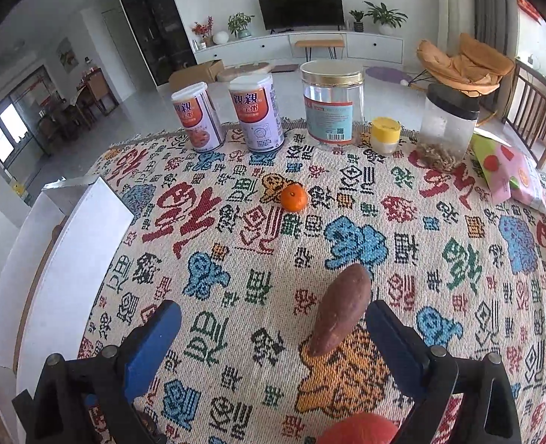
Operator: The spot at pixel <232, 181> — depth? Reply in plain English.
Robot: The depth of the spot at pixel <232, 181> is 33.4 cm.
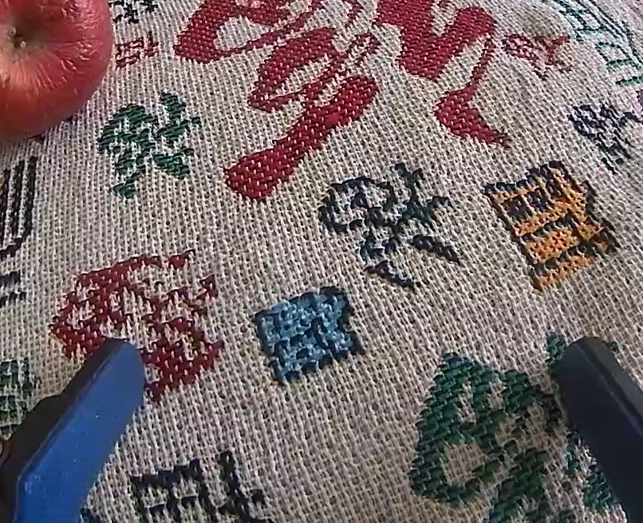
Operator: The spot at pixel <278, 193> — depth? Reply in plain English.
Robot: The depth of the spot at pixel <278, 193> is 13.6 cm.
